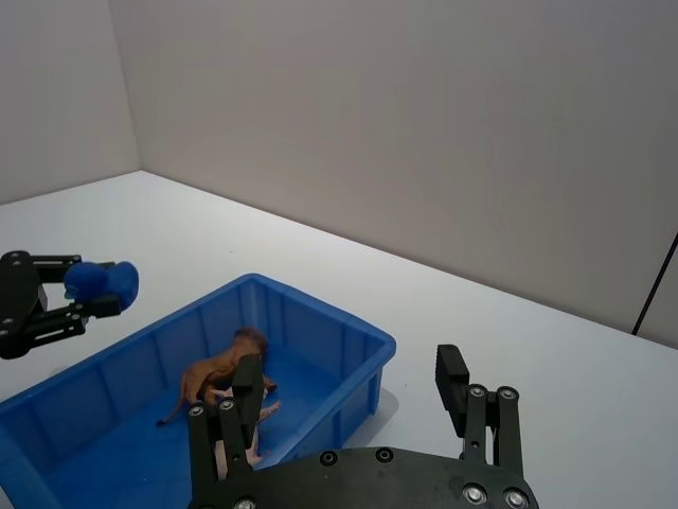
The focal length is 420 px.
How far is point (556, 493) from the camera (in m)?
0.303
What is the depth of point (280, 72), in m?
0.614
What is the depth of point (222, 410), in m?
0.142
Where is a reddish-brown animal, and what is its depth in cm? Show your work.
Location: (201, 379)
Endpoints: (159, 425), (258, 331)
Span in pixels = √((258 − 159)² + (425 − 331)²) = 137 px
Actual span ≈ 11.6 cm
Distance from the camera = focal length × actual span / span in pixels = 420 × 11.6 / 137 = 35.6 cm
